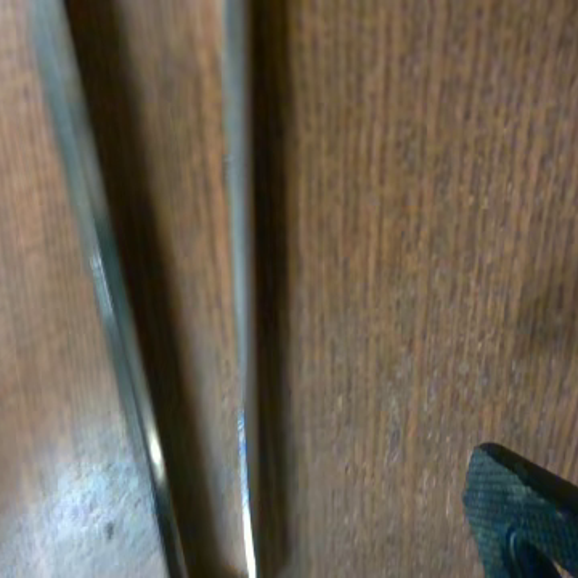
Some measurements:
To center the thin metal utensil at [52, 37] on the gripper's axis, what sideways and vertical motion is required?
left 31 mm and up 72 mm
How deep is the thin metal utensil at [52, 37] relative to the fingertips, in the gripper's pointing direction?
about 35 mm
